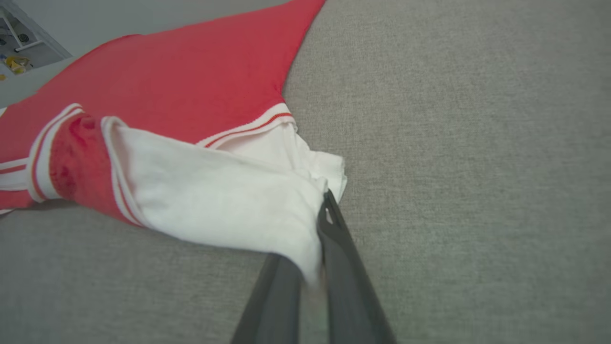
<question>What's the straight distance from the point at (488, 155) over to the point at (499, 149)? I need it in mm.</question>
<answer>8 millimeters</answer>
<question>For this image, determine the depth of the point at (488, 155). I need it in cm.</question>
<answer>12.4 centimeters</answer>
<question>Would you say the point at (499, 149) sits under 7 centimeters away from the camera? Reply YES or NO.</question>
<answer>NO</answer>
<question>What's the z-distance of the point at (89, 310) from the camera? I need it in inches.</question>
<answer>4.8 inches</answer>
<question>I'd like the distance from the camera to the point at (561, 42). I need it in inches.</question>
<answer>6.2 inches</answer>
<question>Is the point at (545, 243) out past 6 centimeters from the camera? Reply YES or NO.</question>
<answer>YES</answer>
